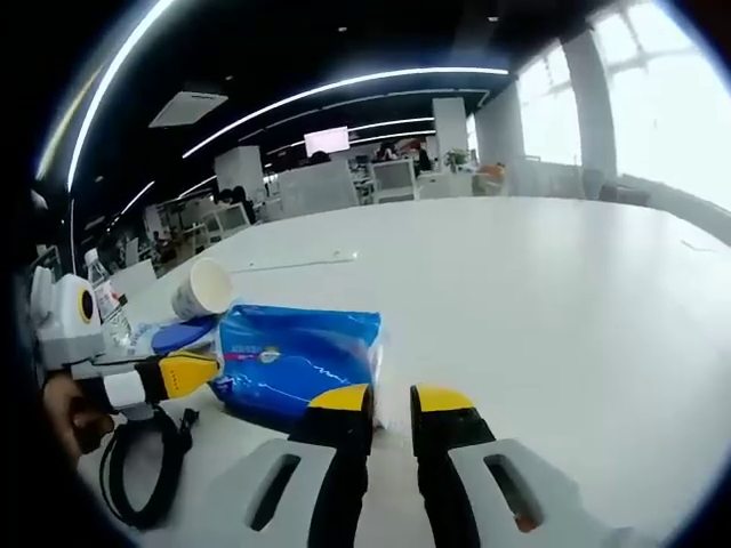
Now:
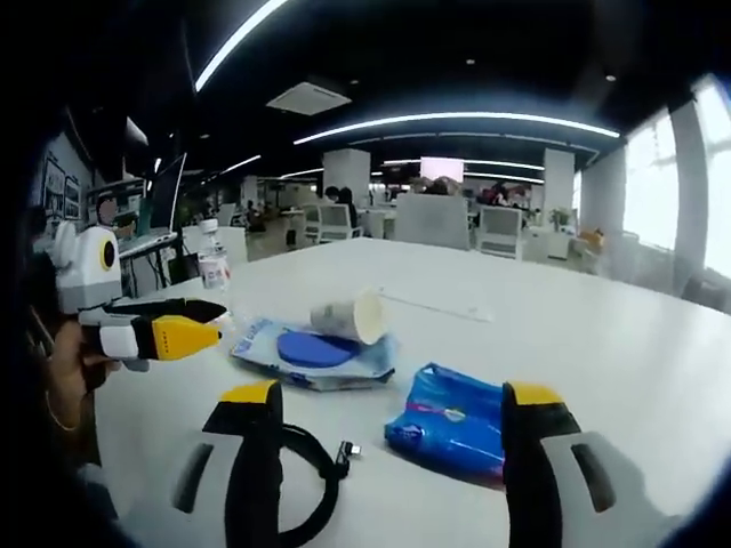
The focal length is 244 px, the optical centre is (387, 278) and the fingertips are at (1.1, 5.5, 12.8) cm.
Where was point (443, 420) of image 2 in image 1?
[258, 365]
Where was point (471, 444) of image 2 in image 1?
[281, 386]
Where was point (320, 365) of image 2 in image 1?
[178, 346]
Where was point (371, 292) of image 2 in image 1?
[210, 261]
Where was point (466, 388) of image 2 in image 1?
[273, 321]
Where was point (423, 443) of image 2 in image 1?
[233, 393]
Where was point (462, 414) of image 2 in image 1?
[276, 354]
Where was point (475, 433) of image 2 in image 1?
[288, 371]
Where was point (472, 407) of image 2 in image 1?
[285, 341]
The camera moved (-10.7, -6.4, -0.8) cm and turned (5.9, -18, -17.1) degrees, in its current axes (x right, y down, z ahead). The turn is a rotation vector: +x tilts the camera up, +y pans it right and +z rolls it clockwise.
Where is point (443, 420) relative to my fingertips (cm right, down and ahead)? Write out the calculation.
Match in image 1: (258, 365)
Lens distortion: too large to triangulate
Estimated depth ~ 17.3 cm
Right of the camera ~ 4.7 cm
Down from the camera ~ 11.8 cm
Offset = (right, down, depth) - fingertips = (4.7, 11.8, 17.3) - (1.1, 5.5, 12.8) = (3.6, 6.3, 4.5) cm
Between the fingers? no
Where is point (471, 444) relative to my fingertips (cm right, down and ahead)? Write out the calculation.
Match in image 1: (281, 386)
Lens distortion: too large to triangulate
Estimated depth ~ 14.7 cm
Right of the camera ~ 6.4 cm
Down from the camera ~ 12.8 cm
Offset = (right, down, depth) - fingertips = (6.4, 12.8, 14.7) - (1.1, 5.5, 12.8) = (5.3, 7.3, 1.9) cm
Between the fingers? no
